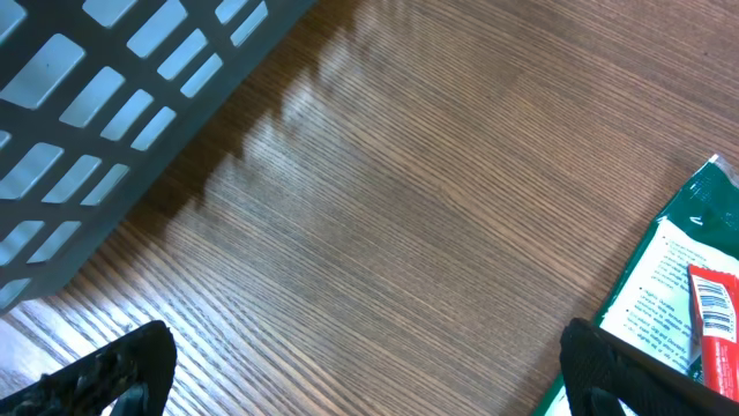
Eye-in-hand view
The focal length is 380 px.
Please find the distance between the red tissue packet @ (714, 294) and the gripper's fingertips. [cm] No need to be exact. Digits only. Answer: 21
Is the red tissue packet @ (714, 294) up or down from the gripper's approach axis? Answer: down
